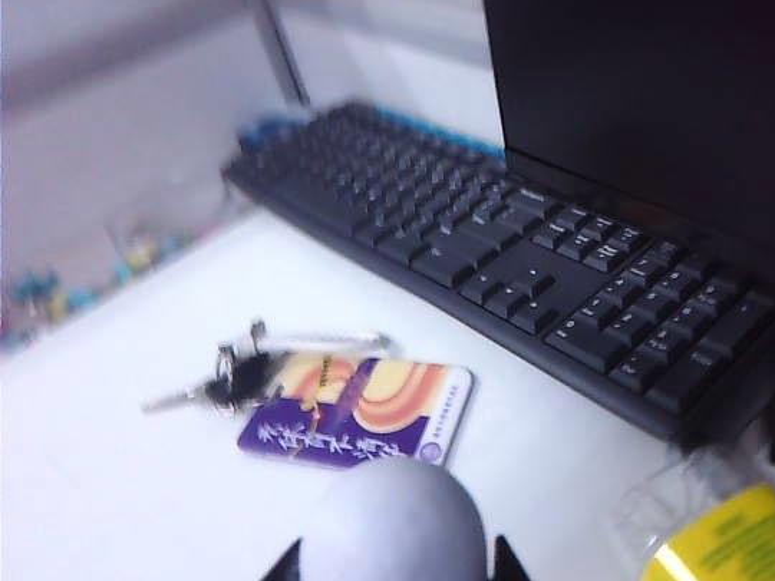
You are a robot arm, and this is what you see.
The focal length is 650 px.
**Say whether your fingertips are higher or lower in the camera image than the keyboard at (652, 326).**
lower

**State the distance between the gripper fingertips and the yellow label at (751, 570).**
0.135 m

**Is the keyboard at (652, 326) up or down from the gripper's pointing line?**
down

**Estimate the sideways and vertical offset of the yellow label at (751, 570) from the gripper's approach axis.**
0.089 m right / 0.084 m down

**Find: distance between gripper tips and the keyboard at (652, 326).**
0.233 m

